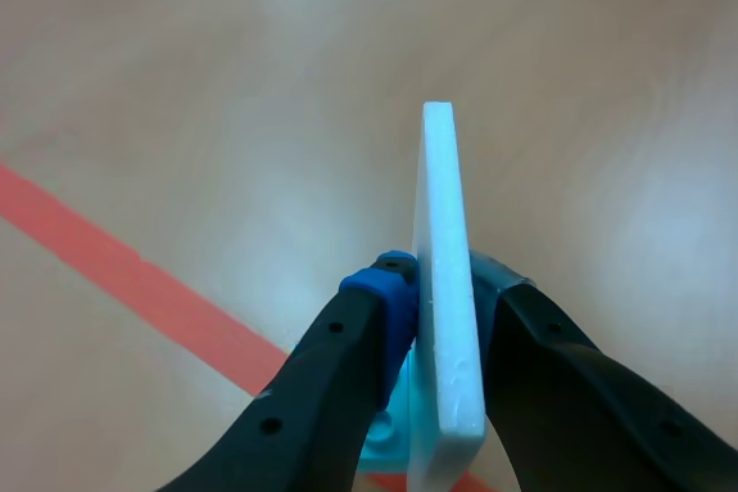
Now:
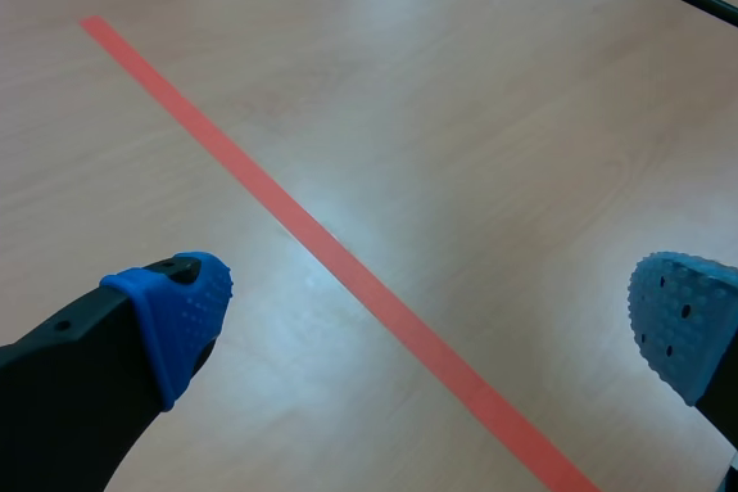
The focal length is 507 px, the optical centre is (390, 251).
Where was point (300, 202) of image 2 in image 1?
[206, 293]
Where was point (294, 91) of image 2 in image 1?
[171, 115]
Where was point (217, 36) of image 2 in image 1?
[48, 61]
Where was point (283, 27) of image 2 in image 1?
[144, 26]
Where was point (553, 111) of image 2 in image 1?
[550, 50]
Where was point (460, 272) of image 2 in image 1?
hidden
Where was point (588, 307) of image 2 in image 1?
[712, 357]
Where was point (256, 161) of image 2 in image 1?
[125, 241]
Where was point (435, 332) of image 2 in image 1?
[477, 479]
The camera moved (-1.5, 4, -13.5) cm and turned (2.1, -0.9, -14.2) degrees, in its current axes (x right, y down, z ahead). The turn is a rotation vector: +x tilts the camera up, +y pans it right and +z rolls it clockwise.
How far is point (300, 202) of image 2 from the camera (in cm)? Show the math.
In image 1: (206, 293)
Lens distortion: small
Without the rotation = (206, 293) rotated by (-2.1, 0.9, 14.2) degrees = (208, 266)
Shift in x = 208 - 300 = -92 px
Pixels from centre = 208 - 390 = -182 px
Depth = (focal length * move right - pixels from centre * move ahead) / shift = (507 * (-1.5) - (-182) * (-13.5)) / (-92) = (-760.5 - 2457) / (-92) = -3217.5 / (-92) = 35.0 cm
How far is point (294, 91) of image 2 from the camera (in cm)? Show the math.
In image 1: (171, 115)
Lens distortion: small
Without the rotation = (171, 115) rotated by (-2.1, 0.9, 14.2) degrees = (220, 88)
Shift in x = 220 - 294 = -74 px
Pixels from centre = 220 - 390 = -170 px
Depth = (focal length * move right - pixels from centre * move ahead) / shift = (507 * (-1.5) - (-170) * (-13.5)) / (-74) = (-760.5 - 2295) / (-74) = -3055.5 / (-74) = 41.3 cm
